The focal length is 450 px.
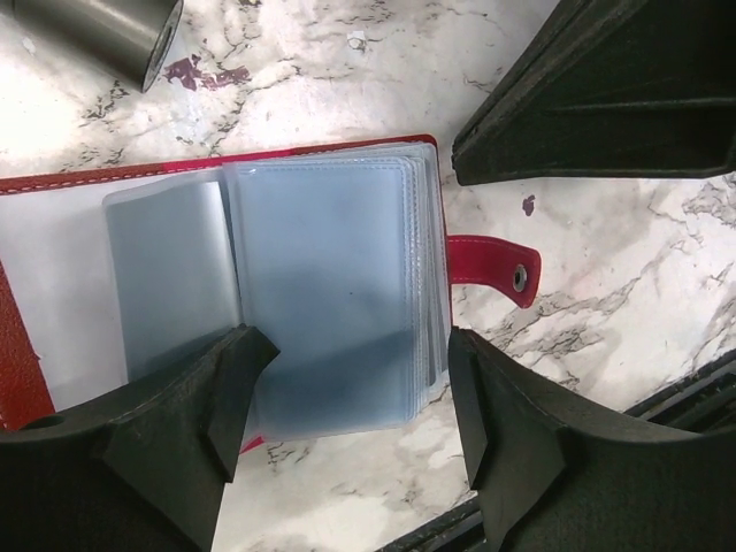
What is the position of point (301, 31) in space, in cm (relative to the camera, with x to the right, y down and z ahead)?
(-2.4, -8.5, 15.2)

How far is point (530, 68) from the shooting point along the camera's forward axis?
0.433 ft

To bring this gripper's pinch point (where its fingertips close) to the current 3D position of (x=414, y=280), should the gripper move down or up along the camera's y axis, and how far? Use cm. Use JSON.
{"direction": "up", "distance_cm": 1.9}

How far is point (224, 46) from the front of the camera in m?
0.143

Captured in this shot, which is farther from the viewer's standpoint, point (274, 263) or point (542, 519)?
point (274, 263)

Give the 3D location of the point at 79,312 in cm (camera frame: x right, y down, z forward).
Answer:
(-9.1, 1.0, 13.9)

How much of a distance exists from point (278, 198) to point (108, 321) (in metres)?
0.068

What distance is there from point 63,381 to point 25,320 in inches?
0.87

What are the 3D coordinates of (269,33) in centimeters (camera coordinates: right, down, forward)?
(-3.4, -8.2, 14.8)

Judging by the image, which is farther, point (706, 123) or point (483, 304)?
point (483, 304)

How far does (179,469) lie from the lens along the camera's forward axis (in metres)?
0.089

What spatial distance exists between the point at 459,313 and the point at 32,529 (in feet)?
0.558

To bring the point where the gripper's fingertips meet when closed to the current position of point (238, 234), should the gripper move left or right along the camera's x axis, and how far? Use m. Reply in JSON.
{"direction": "left", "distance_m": 0.034}

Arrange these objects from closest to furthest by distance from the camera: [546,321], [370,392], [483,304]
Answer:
[370,392]
[483,304]
[546,321]

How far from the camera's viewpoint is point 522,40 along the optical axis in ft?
0.631

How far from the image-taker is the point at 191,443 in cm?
9.5

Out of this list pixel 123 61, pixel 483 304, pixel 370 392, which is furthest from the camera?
pixel 483 304

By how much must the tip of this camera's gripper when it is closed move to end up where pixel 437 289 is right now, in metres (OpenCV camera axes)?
(0.030, -0.016, 0.010)

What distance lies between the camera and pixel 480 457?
4.28 inches

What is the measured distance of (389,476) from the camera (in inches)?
8.02

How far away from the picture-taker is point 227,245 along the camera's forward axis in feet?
0.457

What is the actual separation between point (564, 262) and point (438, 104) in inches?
4.12

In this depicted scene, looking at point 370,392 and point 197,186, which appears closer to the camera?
point 197,186

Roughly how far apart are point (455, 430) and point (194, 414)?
0.149 metres

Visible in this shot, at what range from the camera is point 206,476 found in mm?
103

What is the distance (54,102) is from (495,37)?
0.530 ft

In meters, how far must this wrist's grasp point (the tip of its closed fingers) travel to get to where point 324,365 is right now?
0.013
